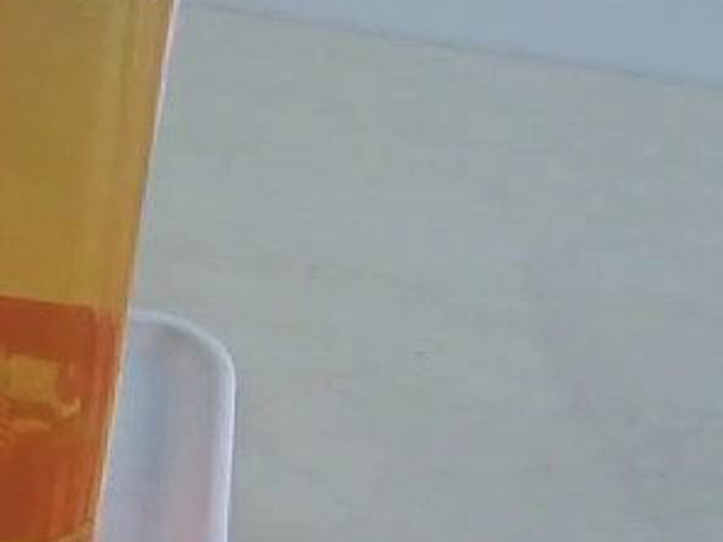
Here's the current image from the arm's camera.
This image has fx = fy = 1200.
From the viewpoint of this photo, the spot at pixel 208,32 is 0.690 m away.
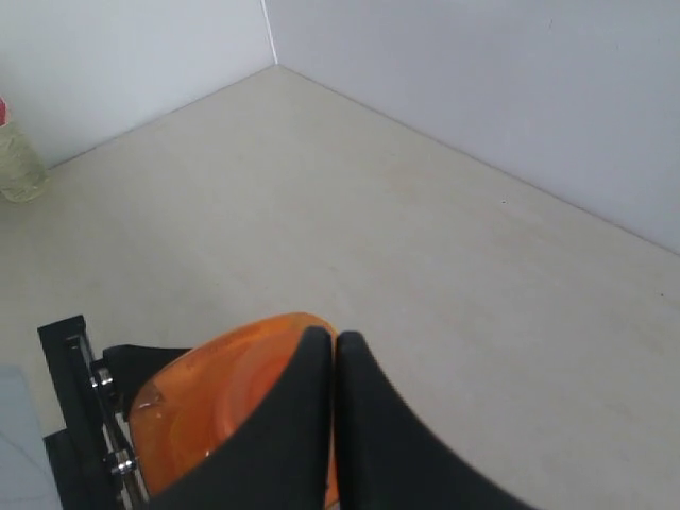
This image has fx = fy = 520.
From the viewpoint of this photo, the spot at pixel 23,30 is 0.583 m away.
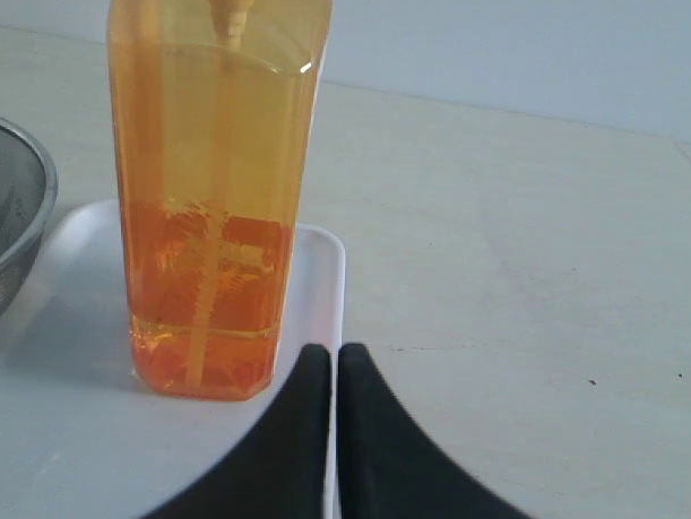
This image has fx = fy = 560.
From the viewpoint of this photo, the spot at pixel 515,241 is 0.486 m away.
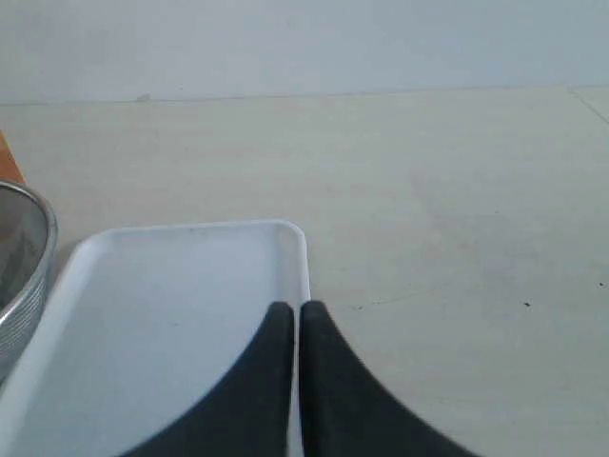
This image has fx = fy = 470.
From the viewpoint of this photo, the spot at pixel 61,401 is 0.311 m away.
